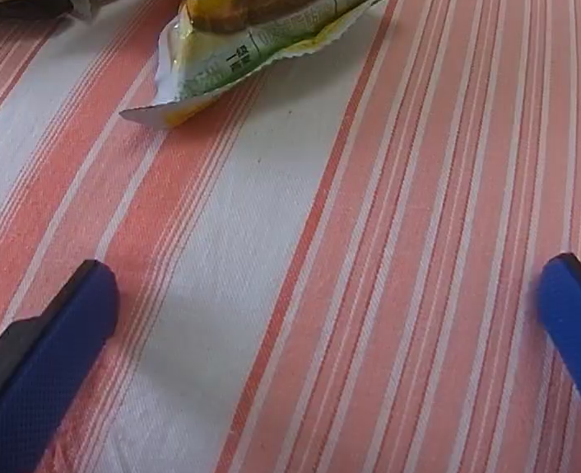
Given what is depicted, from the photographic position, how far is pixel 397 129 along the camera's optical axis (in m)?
0.131

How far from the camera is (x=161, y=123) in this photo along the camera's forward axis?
0.135 metres

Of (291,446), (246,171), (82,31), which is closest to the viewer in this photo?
(291,446)

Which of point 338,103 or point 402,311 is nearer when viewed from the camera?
point 402,311

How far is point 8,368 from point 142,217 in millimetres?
59

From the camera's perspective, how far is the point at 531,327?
4.22 inches

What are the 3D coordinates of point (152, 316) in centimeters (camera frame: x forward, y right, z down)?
(11.6, -3.2, 2.0)

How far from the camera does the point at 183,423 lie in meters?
0.106

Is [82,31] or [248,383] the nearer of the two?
[248,383]

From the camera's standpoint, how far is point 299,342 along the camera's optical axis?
11.1 centimetres

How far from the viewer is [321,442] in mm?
102

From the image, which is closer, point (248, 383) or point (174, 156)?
point (248, 383)

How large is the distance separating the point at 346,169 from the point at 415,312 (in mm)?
41

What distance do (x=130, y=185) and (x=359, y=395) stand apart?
0.256 feet

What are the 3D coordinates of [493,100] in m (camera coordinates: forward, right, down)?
(0.132, 0.058, -0.037)

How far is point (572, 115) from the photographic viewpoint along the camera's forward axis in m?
0.128

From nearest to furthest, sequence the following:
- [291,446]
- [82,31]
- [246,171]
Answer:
1. [291,446]
2. [246,171]
3. [82,31]

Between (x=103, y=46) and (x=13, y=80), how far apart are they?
1.39 inches

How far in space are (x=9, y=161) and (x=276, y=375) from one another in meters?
0.100

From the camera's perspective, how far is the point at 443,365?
106mm

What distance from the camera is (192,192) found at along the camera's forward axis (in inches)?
5.04

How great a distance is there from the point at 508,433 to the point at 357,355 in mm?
38

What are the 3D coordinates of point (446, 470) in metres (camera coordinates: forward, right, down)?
(0.097, 0.031, 0.051)
